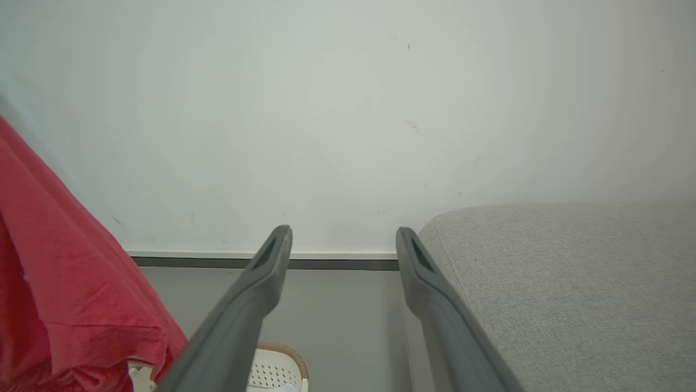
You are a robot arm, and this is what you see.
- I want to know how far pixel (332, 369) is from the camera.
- 57.0 cm
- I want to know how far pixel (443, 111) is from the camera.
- 60.3 cm
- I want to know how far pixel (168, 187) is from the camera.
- 75.1 cm
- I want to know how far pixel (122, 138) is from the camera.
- 68.9 cm
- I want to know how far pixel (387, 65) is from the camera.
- 56.8 cm
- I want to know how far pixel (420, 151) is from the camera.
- 65.1 cm
